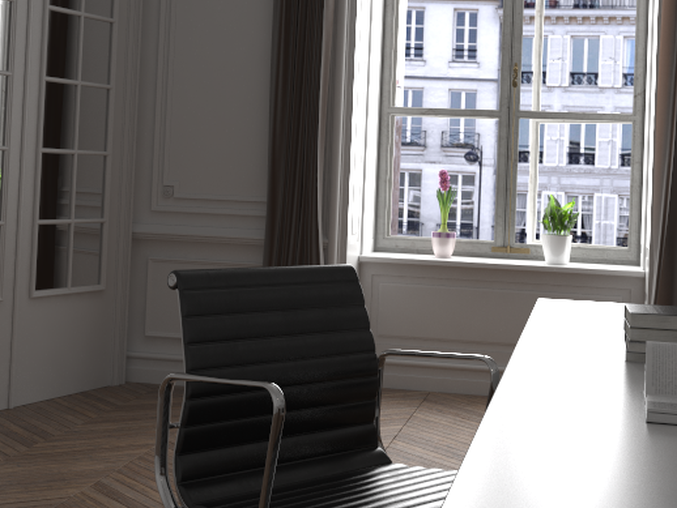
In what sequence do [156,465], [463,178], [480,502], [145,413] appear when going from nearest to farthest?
[480,502]
[156,465]
[145,413]
[463,178]

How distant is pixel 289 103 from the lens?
18.9 ft

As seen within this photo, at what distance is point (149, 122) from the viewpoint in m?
6.02

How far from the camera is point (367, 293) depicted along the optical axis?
618 centimetres

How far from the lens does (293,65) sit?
5754 mm

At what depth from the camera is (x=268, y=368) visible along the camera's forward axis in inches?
91.3

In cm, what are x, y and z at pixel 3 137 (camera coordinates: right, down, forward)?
(-149, -52, 516)

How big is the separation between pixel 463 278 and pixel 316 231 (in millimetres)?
851

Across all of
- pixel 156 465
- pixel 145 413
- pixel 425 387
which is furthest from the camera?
pixel 425 387

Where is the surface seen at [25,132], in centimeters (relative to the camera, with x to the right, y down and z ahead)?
(-142, -55, 526)

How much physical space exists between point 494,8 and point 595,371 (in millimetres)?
7149

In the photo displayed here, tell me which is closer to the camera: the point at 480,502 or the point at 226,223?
the point at 480,502

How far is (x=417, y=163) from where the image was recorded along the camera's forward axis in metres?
9.22

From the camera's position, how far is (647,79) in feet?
19.4

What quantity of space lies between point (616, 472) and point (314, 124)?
433cm

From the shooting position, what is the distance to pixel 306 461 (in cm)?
240

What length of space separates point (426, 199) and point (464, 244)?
2.91 metres

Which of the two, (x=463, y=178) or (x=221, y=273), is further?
(x=463, y=178)

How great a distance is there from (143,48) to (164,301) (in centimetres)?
132

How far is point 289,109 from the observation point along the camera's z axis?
5.76 metres

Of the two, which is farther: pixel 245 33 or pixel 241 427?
pixel 245 33

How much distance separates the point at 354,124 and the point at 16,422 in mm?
2147

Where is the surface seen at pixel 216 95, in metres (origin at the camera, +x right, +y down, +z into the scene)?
(-0.63, -0.82, 5.93)
